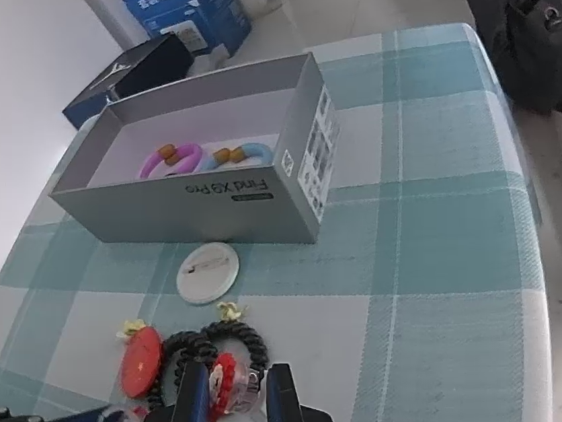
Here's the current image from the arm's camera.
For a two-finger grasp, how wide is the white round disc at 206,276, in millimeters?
Approx. 42 mm.
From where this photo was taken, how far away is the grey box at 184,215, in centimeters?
Approx. 24.2 cm.
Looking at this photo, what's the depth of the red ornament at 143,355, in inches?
Approx. 8.7 in.
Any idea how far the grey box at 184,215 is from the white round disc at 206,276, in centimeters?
Approx. 3.8 cm.
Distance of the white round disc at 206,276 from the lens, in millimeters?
Approx. 248 mm.
